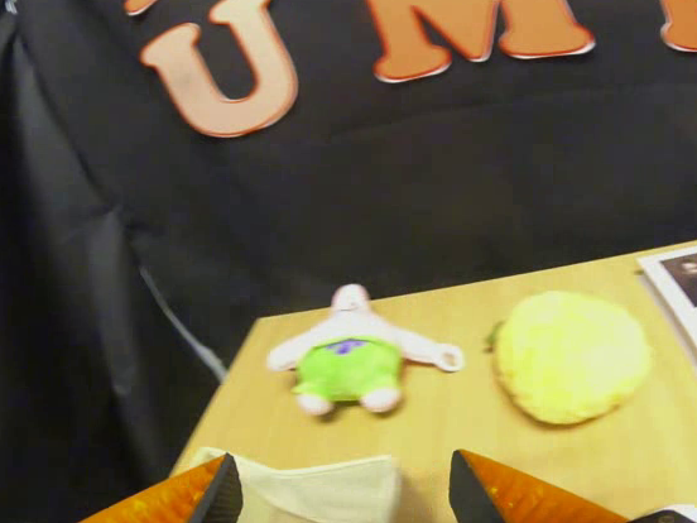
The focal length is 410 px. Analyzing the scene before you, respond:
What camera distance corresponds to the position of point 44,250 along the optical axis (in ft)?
2.48

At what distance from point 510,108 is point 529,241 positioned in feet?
0.91

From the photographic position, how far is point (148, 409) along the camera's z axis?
87.8 centimetres

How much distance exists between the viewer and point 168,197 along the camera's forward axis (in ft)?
2.84

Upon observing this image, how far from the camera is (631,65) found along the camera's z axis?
476mm

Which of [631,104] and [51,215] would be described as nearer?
[631,104]

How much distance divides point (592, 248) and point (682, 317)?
0.979 ft

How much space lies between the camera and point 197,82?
699 mm

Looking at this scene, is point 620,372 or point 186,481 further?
point 620,372

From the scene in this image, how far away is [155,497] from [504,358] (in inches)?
16.36

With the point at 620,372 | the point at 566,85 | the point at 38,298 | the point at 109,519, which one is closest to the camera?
the point at 109,519

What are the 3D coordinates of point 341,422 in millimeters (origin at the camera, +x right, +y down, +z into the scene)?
(-9, 242, 506)

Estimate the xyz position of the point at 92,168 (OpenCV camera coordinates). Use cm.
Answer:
(-60.6, -26.7, 83.4)

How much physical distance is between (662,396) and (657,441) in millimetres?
70

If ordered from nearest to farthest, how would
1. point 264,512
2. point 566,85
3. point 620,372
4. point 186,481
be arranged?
point 186,481 → point 620,372 → point 264,512 → point 566,85

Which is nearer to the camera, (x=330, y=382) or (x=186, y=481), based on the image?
(x=186, y=481)

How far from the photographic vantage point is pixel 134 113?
0.76 meters

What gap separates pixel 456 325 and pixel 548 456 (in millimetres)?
287

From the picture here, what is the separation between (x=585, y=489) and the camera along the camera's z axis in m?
0.30

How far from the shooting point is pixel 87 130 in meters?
0.79

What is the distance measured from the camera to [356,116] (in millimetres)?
670

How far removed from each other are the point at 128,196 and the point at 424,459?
2.878 feet

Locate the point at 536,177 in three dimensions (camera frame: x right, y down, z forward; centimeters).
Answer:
(31.7, -16.8, 64.2)
